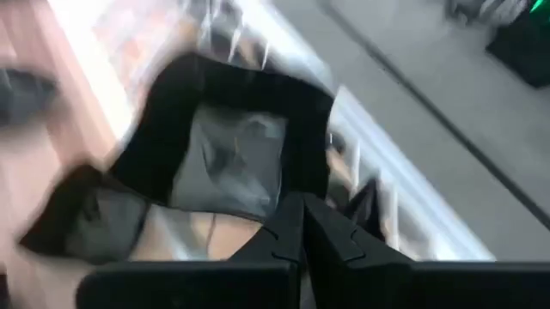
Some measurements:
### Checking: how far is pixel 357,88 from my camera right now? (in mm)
1598 millimetres, roughly.

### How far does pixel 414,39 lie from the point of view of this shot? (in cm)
196.1 centimetres, roughly.

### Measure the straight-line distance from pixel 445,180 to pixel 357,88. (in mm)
Around 675 millimetres, point to point.

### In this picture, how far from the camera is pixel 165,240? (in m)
I'd estimate 0.270 metres.

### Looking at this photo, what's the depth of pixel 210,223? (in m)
Maybe 0.286 metres.

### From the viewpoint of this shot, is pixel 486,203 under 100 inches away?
yep

